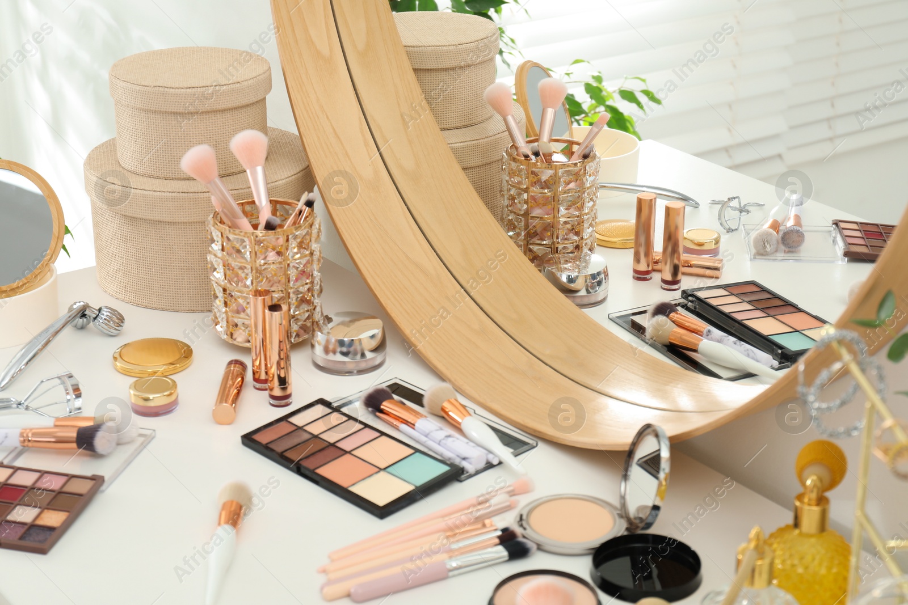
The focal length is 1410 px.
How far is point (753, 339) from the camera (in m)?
1.097
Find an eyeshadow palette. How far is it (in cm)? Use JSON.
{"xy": [350, 459], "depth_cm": 113.1}
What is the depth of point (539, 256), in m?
1.289
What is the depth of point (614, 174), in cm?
125.8
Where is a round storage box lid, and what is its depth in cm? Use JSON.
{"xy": [190, 79], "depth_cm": 132.2}
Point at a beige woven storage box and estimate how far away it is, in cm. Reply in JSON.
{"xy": [170, 224], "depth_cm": 133.1}
